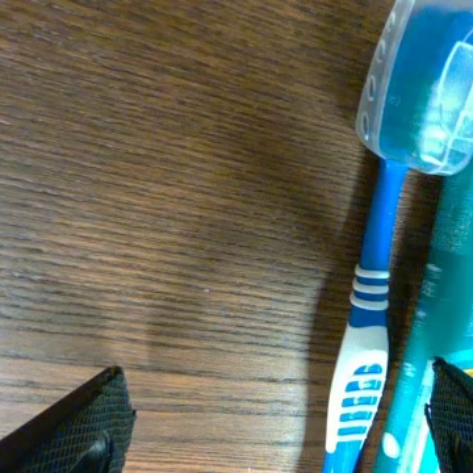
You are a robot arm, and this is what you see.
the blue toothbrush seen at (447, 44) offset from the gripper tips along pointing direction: 1.0 cm
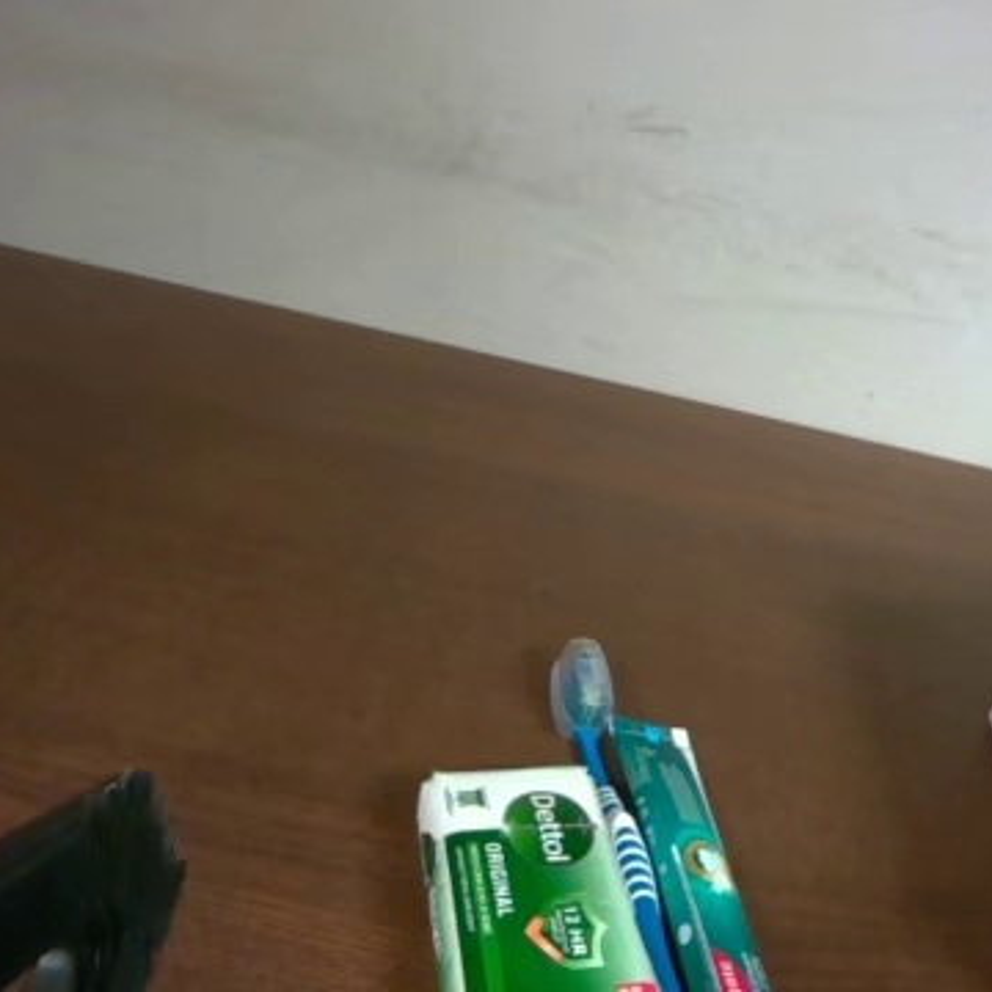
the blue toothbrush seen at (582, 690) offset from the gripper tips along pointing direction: 19.5 cm
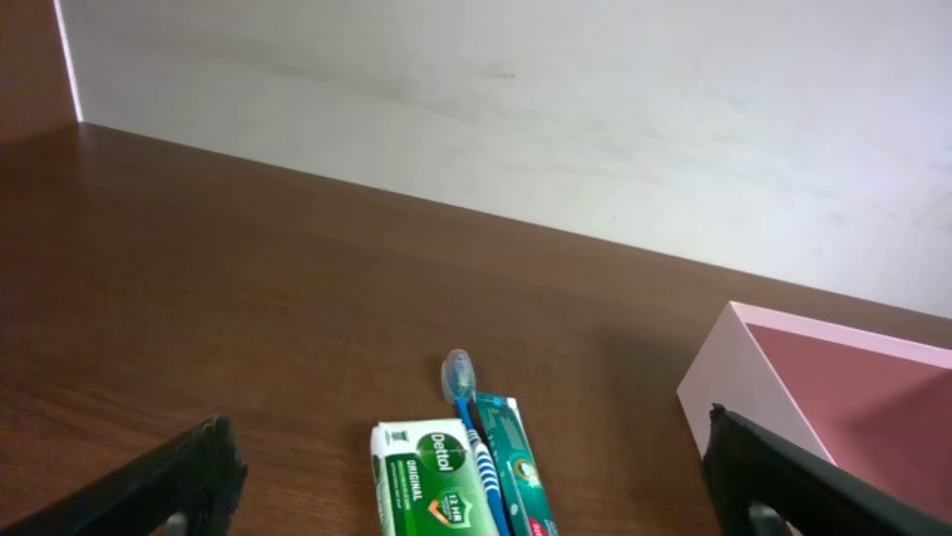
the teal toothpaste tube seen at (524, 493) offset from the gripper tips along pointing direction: 11.4 cm
